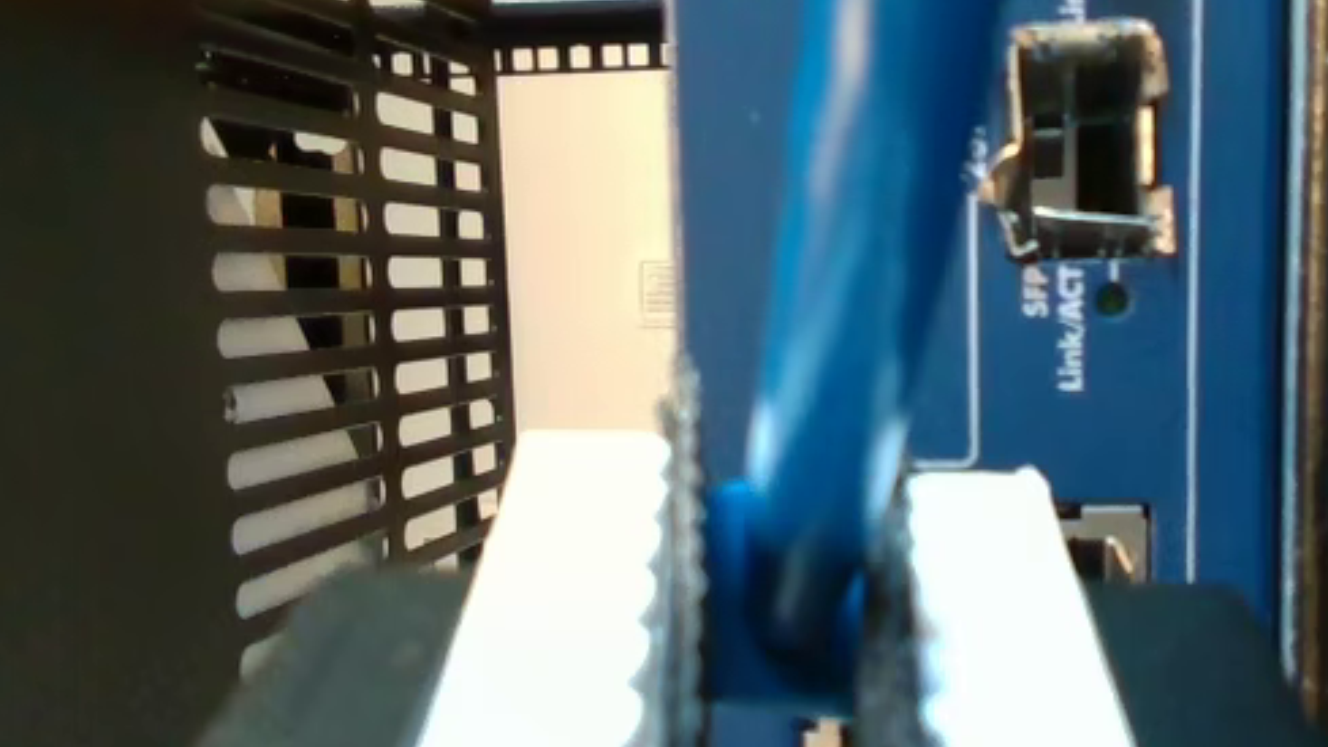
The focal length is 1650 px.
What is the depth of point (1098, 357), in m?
0.125
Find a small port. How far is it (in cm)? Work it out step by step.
Location: (1071, 186)
Edges: (1068, 21), (1080, 258)
Size in the image = √((1080 - 1068)² + (258 - 21)²) = 237 px
Actual size ≈ 1.7 cm
Depth = focal length · actual size / size in the image = 1650 · 1.7 / 237 = 11.8 cm
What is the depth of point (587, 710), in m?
0.081
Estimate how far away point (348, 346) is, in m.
0.428
